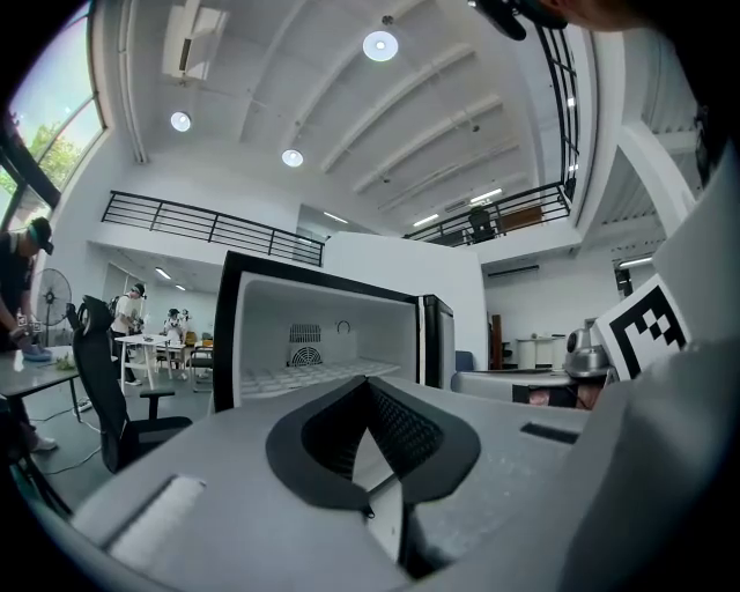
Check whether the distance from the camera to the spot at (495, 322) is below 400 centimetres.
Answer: yes
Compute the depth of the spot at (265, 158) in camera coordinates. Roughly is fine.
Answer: about 370 centimetres
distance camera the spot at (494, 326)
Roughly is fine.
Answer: about 280 centimetres
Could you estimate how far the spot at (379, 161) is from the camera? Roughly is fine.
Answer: about 441 centimetres
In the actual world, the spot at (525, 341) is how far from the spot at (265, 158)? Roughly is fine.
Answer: about 779 centimetres
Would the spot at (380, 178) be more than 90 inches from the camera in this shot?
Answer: yes
